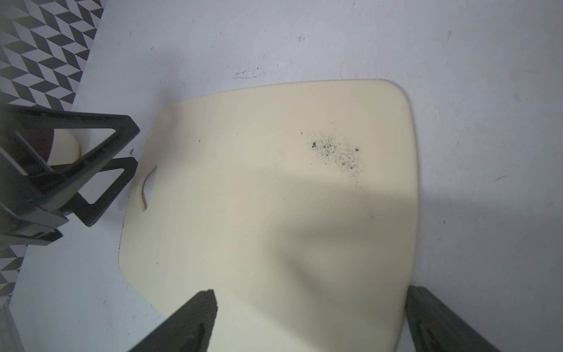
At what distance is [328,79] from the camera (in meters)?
0.138

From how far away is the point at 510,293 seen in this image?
0.080 meters

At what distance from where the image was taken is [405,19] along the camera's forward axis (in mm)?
122

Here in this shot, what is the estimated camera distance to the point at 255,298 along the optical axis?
0.129 meters

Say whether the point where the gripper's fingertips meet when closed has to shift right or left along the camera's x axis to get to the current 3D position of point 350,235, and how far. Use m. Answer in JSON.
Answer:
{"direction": "right", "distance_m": 0.032}

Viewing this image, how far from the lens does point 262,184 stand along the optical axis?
0.477 ft

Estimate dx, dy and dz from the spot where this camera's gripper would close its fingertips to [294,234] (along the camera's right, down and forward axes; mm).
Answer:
(2, -17, 31)

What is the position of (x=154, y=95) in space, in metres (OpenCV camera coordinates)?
(-0.164, -0.097, 0.250)

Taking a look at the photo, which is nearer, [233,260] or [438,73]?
[438,73]

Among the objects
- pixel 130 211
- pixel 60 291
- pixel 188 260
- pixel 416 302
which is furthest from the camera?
pixel 60 291

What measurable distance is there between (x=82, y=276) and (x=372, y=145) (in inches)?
14.70

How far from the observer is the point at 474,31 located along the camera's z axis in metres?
0.104

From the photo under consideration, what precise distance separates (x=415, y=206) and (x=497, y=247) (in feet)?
0.108

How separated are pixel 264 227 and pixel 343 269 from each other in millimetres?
57

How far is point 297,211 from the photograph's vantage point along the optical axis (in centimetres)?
12.8

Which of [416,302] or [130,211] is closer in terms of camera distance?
[416,302]

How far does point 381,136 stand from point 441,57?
5.1cm

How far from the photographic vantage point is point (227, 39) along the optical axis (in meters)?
0.201

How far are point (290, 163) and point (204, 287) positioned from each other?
0.112 m

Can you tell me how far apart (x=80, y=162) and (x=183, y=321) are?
16.1 centimetres

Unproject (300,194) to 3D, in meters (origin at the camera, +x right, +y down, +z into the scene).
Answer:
(0.011, 0.010, 0.130)

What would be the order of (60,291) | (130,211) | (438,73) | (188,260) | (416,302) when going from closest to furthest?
(416,302) < (438,73) < (188,260) < (130,211) < (60,291)

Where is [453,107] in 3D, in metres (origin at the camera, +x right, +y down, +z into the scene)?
(0.088, -0.034, 0.102)

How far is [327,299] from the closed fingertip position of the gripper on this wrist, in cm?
2.6

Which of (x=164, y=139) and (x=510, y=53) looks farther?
(x=164, y=139)

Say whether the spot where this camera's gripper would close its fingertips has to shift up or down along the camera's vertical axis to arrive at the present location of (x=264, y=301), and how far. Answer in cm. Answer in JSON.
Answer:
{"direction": "down", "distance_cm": 2.3}

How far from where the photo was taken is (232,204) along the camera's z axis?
0.511ft
